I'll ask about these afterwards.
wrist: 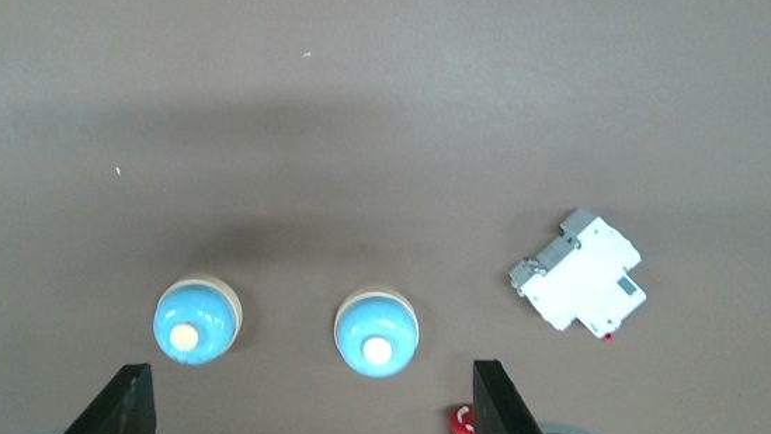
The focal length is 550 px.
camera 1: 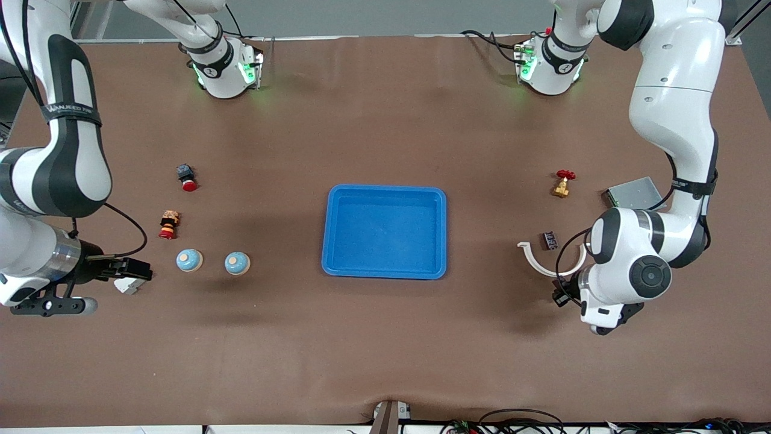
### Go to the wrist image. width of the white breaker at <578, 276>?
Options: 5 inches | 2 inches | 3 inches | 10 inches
3 inches

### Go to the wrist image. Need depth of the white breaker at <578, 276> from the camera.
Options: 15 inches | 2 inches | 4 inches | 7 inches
15 inches

